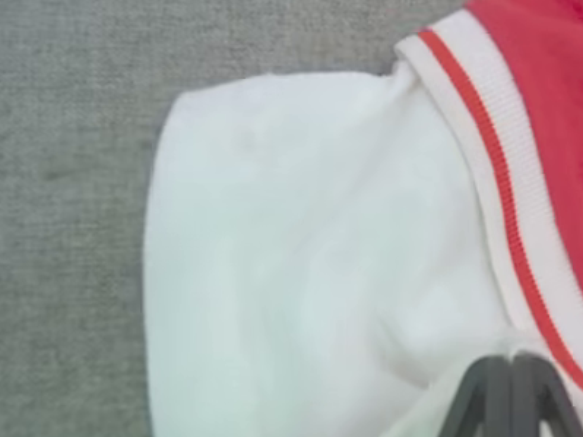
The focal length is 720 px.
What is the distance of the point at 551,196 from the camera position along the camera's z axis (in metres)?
0.134

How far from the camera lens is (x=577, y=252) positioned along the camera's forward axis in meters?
0.131

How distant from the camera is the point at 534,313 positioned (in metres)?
0.125

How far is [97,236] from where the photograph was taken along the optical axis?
143 millimetres

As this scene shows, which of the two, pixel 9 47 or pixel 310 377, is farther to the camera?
pixel 9 47

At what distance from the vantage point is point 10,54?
0.158m

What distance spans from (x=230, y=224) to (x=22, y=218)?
0.035m

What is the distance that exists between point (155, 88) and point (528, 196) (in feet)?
0.246

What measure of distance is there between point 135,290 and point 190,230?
0.014m

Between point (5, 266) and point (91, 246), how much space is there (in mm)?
14

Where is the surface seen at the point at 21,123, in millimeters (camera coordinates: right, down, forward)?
(-47, -17, 151)

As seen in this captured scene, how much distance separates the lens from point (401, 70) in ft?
0.491

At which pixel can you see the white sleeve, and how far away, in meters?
(294, 309), 0.131 meters

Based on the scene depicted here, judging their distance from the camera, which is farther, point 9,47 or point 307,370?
point 9,47

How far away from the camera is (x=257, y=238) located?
138 mm

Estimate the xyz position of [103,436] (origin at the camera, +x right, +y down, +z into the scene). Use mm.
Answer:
(-30, 36, 130)

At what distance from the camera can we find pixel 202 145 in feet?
0.477
